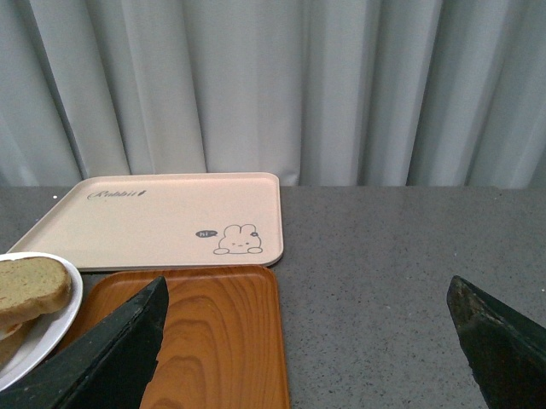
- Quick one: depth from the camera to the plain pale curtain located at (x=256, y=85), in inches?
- approximately 22.0in
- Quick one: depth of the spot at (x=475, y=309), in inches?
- approximately 3.4in
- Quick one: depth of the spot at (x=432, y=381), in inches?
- approximately 12.3in
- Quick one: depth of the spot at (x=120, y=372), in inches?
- approximately 2.9in
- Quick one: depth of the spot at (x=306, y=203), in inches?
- approximately 23.1in
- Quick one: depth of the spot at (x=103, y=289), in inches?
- approximately 16.2in
